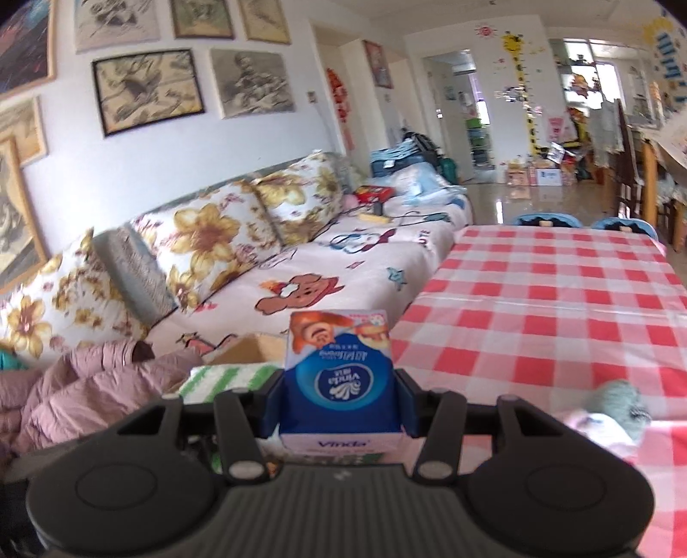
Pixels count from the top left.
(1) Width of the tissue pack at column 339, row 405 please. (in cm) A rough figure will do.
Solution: Maybe 4cm.
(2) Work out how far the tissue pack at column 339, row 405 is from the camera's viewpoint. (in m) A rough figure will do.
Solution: I'd estimate 0.11m.
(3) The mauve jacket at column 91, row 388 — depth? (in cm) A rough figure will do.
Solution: I'd estimate 44cm.
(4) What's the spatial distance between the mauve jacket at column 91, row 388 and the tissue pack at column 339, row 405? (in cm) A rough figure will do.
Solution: About 58cm, straight-line.
